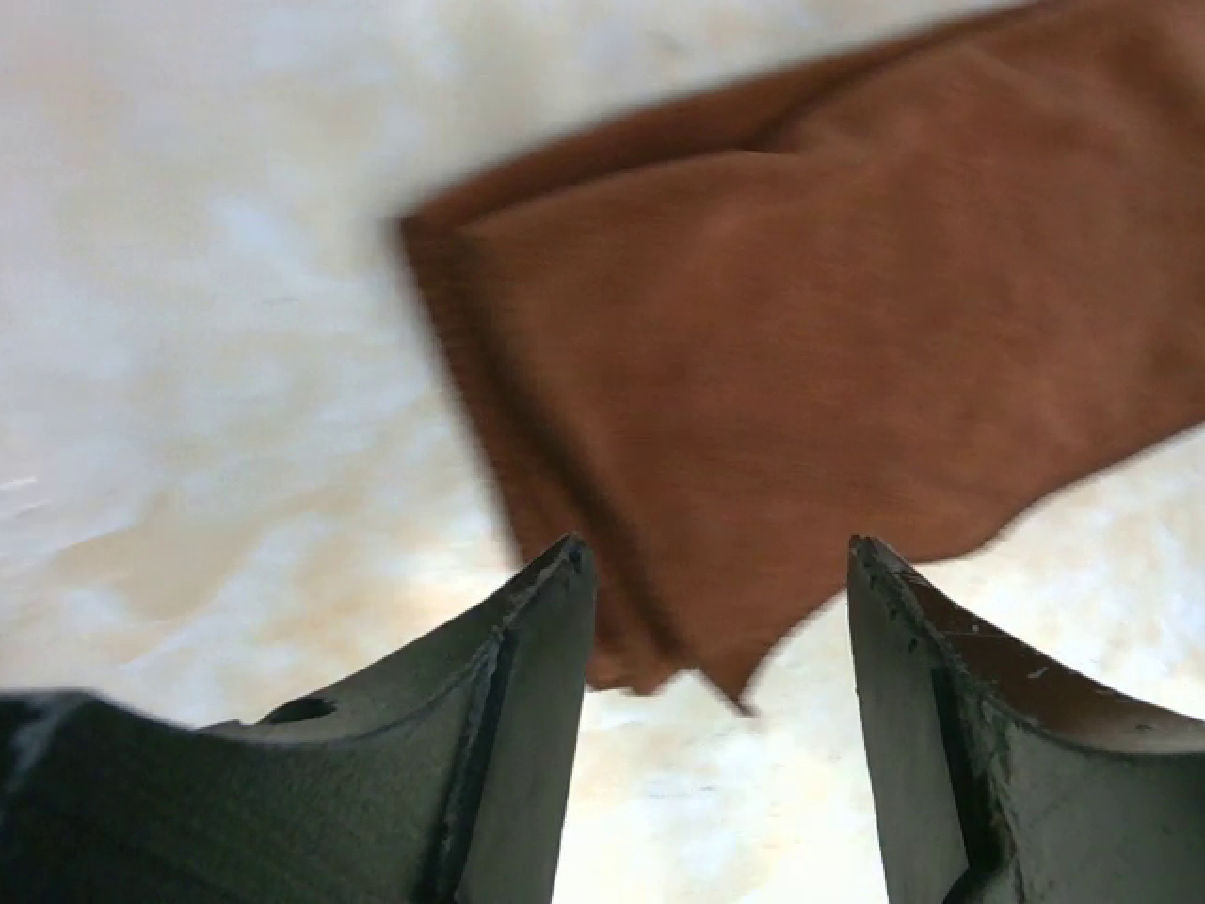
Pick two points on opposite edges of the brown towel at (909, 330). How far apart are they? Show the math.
Actual size ≈ 16.3 cm
Endpoints: (806, 65), (990, 537)
Size in pixels = √((990 − 806)² + (537 − 65)²) = 507 px
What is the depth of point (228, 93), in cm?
17.3
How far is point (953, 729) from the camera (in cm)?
8.1
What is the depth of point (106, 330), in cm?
17.2
